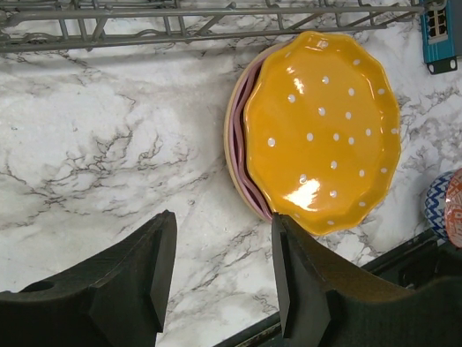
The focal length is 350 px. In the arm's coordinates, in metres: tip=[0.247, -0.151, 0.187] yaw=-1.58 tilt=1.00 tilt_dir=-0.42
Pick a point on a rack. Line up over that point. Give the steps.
Rack: at (146, 2)
Spot straight below the gripper: (124, 200)
Error right in the image ≈ 0.016 m
Error up in the image ≈ 0.172 m
Image right, in the arm's axes = (cos(yaw), sin(yaw)) = (cos(-1.58), sin(-1.58)) = (-0.009, -1.000)
Image up, in the arm's axes = (-sin(yaw), cos(yaw)) = (1.000, -0.009)
Move = error right × image right + error up × image up = 0.016 × (-0.009, -1.000) + 0.172 × (1.000, -0.009) = (0.172, -0.018) m
New position = tip + move = (0.247, -0.151) + (0.172, -0.018) = (0.419, -0.169) m
Distance to move = √(0.172² + (-0.018)²) = 0.173 m
Lined up already (within 0.02 m)? 0.173 ≥ 0.02, so no
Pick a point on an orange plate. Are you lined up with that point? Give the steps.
Orange plate: at (321, 111)
Spot straight below the gripper: (124, 200)
Error right in the image ≈ 0.180 m
Error up in the image ≈ 0.086 m
Image right, in the arm's axes = (cos(yaw), sin(yaw)) = (cos(-1.58), sin(-1.58)) = (-0.009, -1.000)
Image up, in the arm's axes = (-sin(yaw), cos(yaw)) = (1.000, -0.009)
Move = error right × image right + error up × image up = 0.180 × (-0.009, -1.000) + 0.086 × (1.000, -0.009) = (0.084, -0.181) m
New position = tip + move = (0.247, -0.151) + (0.084, -0.181) = (0.331, -0.332) m
Distance to move = √(0.084² + (-0.181)²) = 0.200 m
Lined up (within 0.02 m)? 0.200 ≥ 0.02, so no
